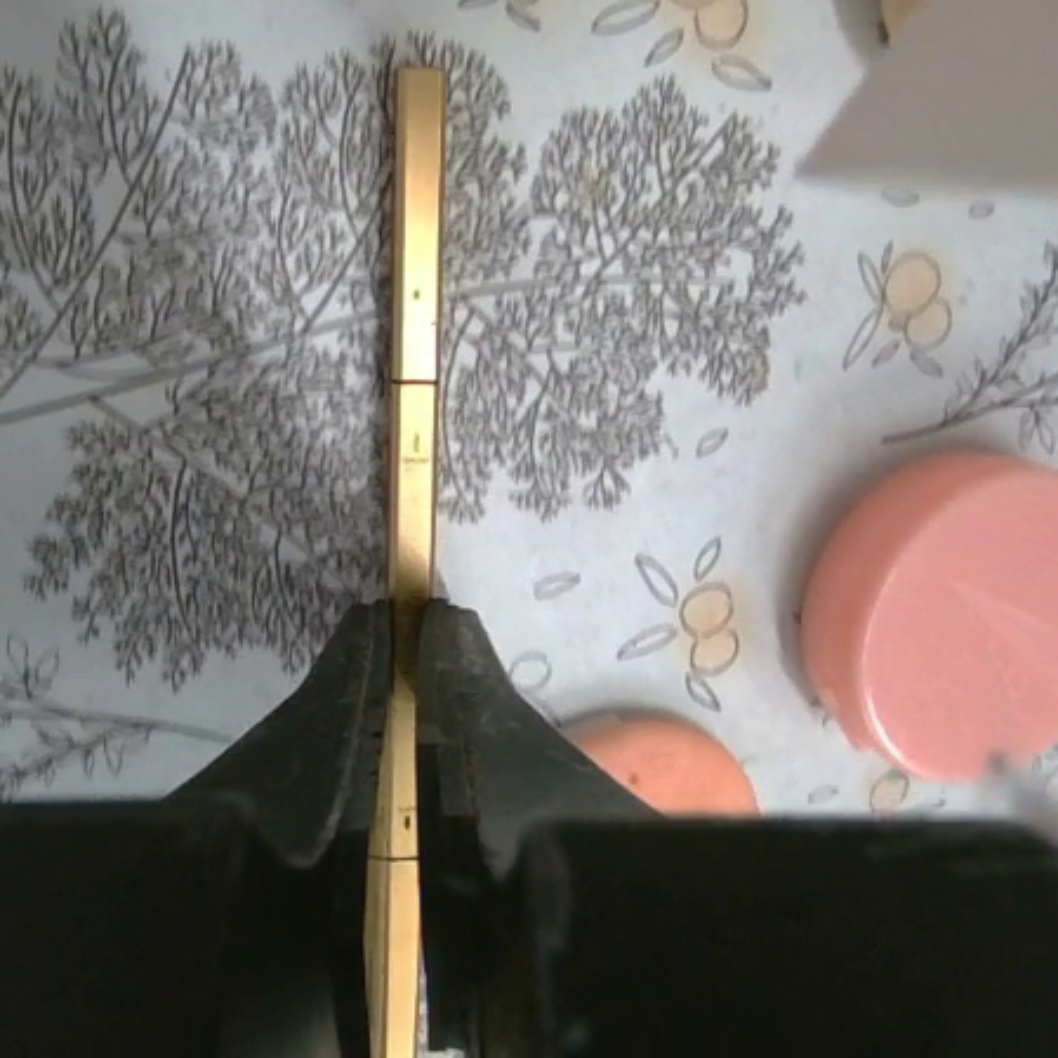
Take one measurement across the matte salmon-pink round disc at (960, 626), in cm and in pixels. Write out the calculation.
True span ≈ 5.2 cm
Endpoints: (895, 763), (1036, 467)
Span in the image = √((1036 - 895)² + (763 - 467)²) = 328 px
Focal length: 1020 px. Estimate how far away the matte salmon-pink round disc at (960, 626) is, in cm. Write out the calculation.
Depth = focal length · true span / span in the image = 1020 · 5.2 / 328 = 16.2 cm
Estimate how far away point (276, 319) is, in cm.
13.6
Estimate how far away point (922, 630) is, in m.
0.158
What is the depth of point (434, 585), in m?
0.152
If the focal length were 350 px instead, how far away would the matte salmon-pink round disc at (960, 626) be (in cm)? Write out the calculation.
Depth = focal length · true span / span in the image = 350 · 5.2 / 328 = 5.5 cm
